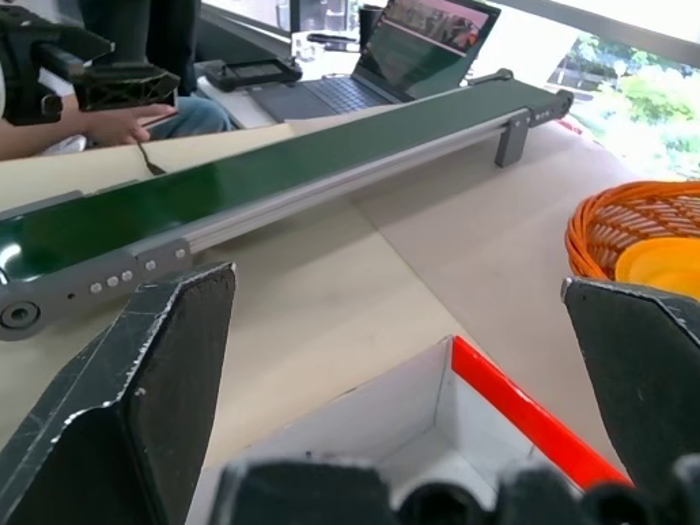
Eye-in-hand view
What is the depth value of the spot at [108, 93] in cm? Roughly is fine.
29

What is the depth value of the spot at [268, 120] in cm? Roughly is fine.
94

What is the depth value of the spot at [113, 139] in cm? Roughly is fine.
66

